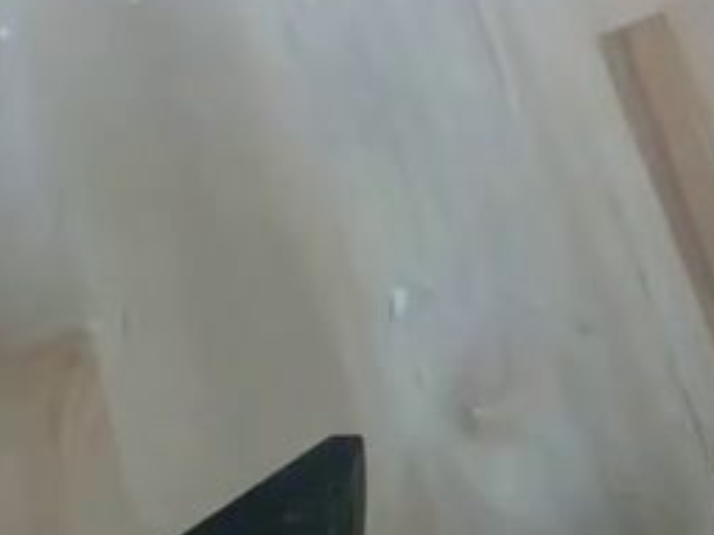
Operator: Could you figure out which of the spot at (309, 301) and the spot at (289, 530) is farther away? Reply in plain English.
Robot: The spot at (309, 301) is further.
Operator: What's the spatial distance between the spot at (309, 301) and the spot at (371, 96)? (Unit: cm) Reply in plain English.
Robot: The distance is about 3 centimeters.
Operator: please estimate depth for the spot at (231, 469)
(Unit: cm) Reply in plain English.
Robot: Approximately 14 centimeters.
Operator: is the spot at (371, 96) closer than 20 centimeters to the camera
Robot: yes
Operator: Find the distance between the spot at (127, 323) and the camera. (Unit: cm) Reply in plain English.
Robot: I'd estimate 15 centimeters.
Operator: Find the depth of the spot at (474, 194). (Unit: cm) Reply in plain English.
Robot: 13 centimeters.
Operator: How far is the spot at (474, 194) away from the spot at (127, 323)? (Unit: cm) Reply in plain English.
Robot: Roughly 6 centimeters.
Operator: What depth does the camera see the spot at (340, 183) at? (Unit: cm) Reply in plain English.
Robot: Around 14 centimeters.
